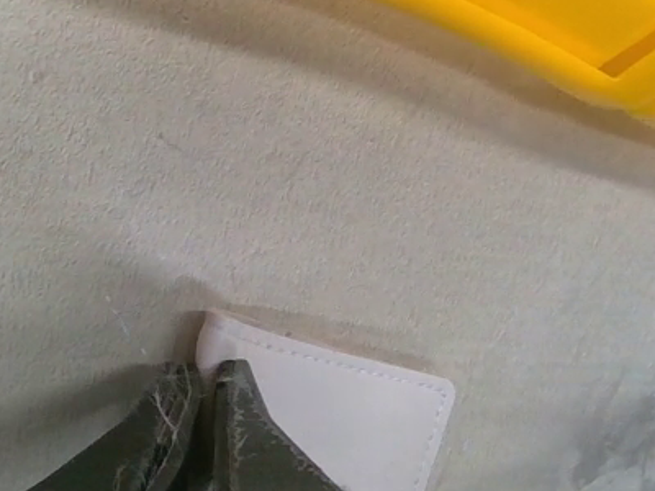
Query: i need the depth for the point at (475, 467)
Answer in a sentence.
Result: The camera is separated from the point at (475, 467) by 215 mm.
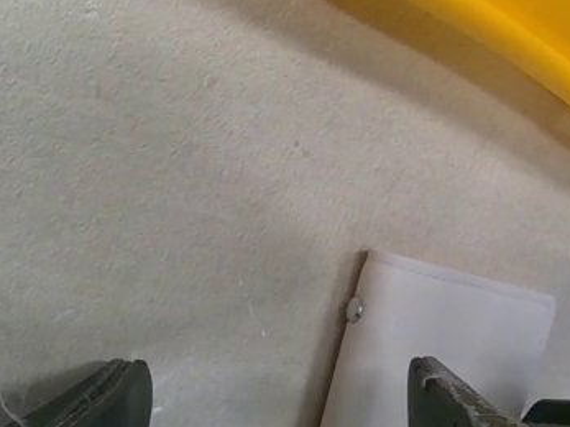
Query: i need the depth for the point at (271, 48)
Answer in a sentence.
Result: The camera is separated from the point at (271, 48) by 158 mm.
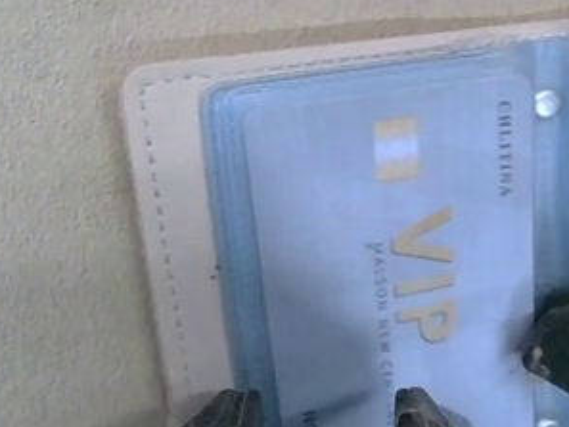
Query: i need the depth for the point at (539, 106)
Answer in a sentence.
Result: The camera is separated from the point at (539, 106) by 162 mm.
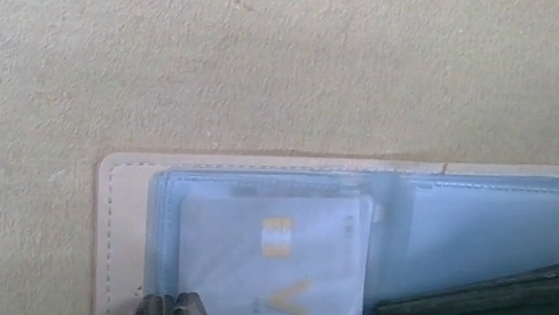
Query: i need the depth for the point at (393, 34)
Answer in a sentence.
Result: The camera is separated from the point at (393, 34) by 171 mm.
